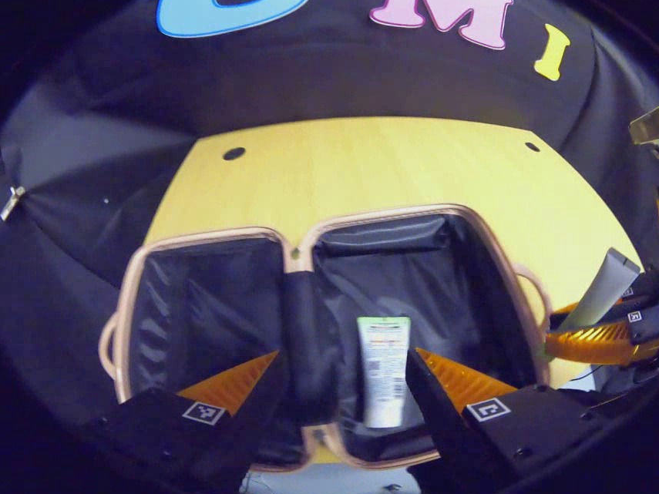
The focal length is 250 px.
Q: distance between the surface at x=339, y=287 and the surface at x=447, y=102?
About 22.8 in.
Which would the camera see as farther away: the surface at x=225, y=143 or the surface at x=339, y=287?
The surface at x=225, y=143.
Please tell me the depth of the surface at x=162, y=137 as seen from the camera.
About 18.5 in.
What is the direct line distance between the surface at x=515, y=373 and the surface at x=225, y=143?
About 28.5 in.
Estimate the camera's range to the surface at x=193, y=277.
About 11.2 in.
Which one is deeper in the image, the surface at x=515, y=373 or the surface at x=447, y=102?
The surface at x=447, y=102.
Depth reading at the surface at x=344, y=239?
About 11.2 in.
